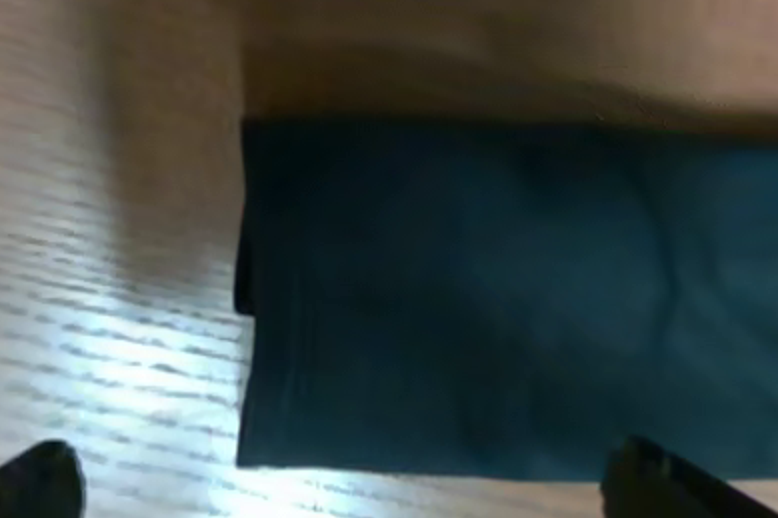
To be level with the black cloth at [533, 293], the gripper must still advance 6.2 cm.
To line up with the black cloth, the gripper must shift right.
